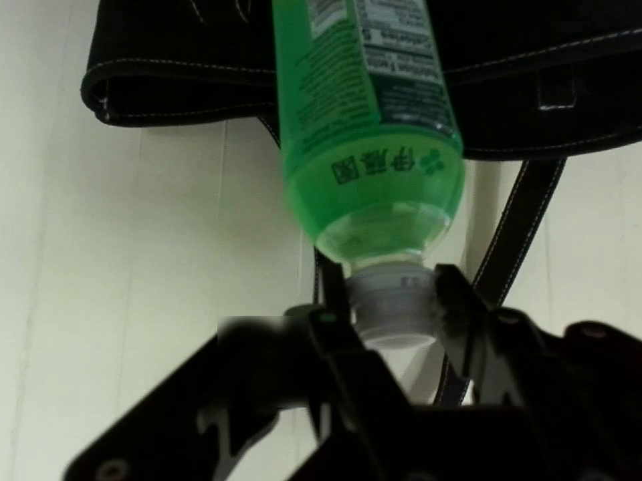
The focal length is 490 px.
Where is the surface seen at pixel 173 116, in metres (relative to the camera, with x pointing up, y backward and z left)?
(0.093, -0.363, 0.110)

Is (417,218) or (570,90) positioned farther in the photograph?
(570,90)

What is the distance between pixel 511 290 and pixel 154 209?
0.36 meters

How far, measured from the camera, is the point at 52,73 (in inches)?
18.33

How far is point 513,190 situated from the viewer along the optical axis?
48.0 centimetres

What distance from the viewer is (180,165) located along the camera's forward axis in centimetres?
46.2

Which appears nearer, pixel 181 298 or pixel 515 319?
pixel 515 319

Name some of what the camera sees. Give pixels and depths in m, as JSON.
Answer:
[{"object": "green bottle", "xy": [366, 133], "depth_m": 0.153}]

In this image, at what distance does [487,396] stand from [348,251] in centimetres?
6.4

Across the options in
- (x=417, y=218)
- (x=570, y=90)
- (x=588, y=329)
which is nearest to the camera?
(x=588, y=329)

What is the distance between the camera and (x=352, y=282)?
16.1cm

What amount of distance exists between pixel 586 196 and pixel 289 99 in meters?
0.46

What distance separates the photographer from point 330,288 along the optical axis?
146 millimetres

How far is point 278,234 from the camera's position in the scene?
1.529 feet

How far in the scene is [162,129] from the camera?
18.30 inches

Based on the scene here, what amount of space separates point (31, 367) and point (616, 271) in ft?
1.89

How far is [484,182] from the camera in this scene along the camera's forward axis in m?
0.51

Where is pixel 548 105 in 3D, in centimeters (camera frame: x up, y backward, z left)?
(10.0, -37.4, -16.8)
